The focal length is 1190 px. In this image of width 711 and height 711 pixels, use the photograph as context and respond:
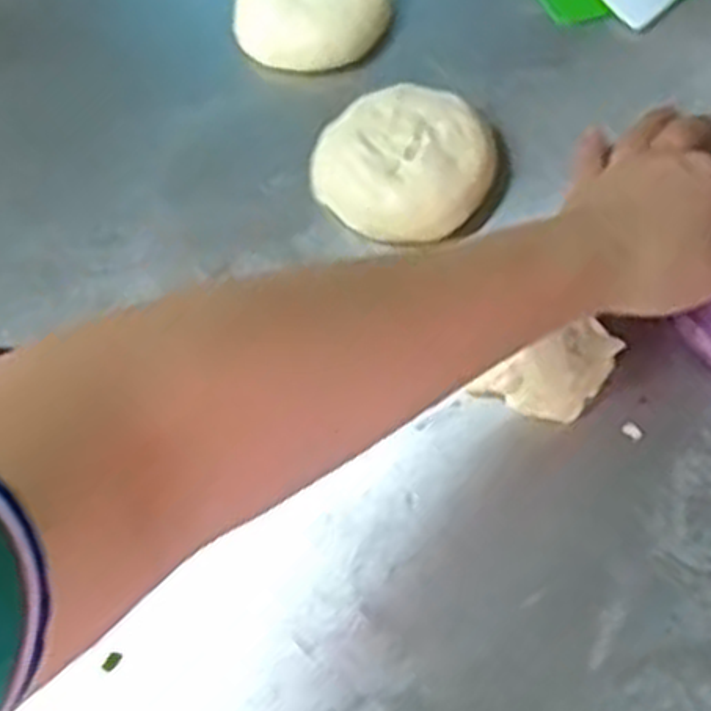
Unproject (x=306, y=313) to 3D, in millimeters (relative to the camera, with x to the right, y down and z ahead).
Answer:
(-14, -13, 355)

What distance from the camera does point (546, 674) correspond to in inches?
19.98

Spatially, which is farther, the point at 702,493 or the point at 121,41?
the point at 121,41

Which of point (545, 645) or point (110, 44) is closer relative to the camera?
point (545, 645)

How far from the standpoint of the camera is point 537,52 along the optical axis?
2.077ft

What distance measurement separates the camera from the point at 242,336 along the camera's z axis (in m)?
0.337

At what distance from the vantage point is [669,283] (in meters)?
0.488

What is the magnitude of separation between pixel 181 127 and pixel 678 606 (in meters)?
0.356

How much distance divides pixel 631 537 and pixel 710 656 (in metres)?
0.060

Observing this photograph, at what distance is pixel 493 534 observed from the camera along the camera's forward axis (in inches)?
21.15

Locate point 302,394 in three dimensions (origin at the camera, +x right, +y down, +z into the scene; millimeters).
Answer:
(-16, 12, 351)

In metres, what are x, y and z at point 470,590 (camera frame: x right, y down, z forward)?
(0.051, 0.104, 0.526)

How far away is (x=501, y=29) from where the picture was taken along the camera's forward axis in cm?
63.9

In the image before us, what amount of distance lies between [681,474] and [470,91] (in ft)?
0.766

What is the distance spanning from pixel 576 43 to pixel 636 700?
0.341 meters

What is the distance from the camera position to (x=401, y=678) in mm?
514

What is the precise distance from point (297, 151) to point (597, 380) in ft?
0.680

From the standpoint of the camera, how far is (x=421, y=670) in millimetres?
515

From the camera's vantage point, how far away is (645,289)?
1.573ft

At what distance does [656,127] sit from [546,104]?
0.086 meters
